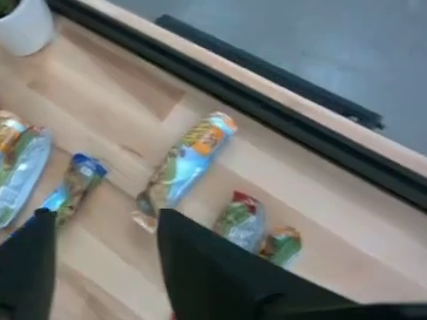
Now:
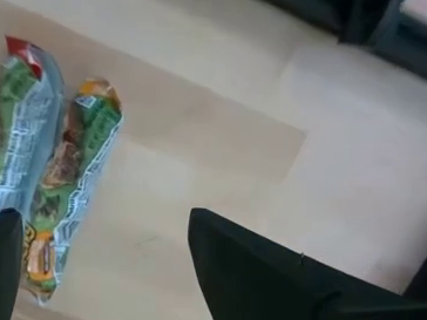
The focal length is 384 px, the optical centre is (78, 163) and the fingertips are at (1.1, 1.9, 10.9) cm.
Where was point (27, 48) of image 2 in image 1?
[248, 199]
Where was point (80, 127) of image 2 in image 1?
[272, 249]
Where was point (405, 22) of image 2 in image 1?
out of view
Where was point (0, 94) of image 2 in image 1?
[227, 218]
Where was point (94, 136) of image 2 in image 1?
[281, 255]
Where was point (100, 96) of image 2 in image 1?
[288, 235]
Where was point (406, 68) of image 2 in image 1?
out of view
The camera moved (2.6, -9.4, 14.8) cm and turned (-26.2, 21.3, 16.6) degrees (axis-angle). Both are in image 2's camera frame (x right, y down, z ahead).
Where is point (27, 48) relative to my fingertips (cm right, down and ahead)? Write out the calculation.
In image 1: (248, 199)
Lens distortion: small
Without the rotation = (248, 199) rotated by (26.2, -21.3, -16.6) degrees = (79, -9)
Shift in y = -9 - 48 = -57 px
Pixels from centre = -9 - 163 = -172 px
Depth = (focal length × move down - pixels from centre × move ahead) / shift = (384 × (-9.4) - (-172) × 14.8) / (-57) = (-3609.6 - (-2545.6)) / (-57) = -1064 / (-57) = 18.7 cm
Right of the camera = (x - centre x) × depth / focal length = (27 - 78) × 18.7 / 384 = -2.5 cm
Down from the camera = (y - centre y) × depth / focal length = (48 - 163) × 18.7 / 384 = -5.6 cm
Offset = (right, down, depth) - fingertips = (-2.5, -5.6, 18.7) - (1.1, 1.9, 10.9) = (-3.6, -7.5, 7.8) cm
Between the fingers? no
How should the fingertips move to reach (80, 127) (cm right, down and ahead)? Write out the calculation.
In image 1: (272, 249)
Lens distortion: small
Without the rotation = (272, 249) rotated by (26.2, -21.3, -16.6) degrees = (108, 36)
Shift in y = 36 - 127 = -91 px
Pixels from centre = 36 - 163 = -127 px
Depth = (focal length × move down - pixels from centre × move ahead) / shift = (384 × (-9.4) - (-127) × 14.8) / (-91) = (-3609.6 - (-1879.6)) / (-91) = -1730 / (-91) = 19.0 cm
Right of the camera = (x - centre x) × depth / focal length = (80 - 78) × 19.0 / 384 = 0.1 cm
Down from the camera = (y - centre y) × depth / focal length = (127 - 163) × 19.0 / 384 = -1.8 cm
Offset = (right, down, depth) - fingertips = (0.1, -1.8, 19.0) - (1.1, 1.9, 10.9) = (-1.0, -3.7, 8.1) cm
Between the fingers? no
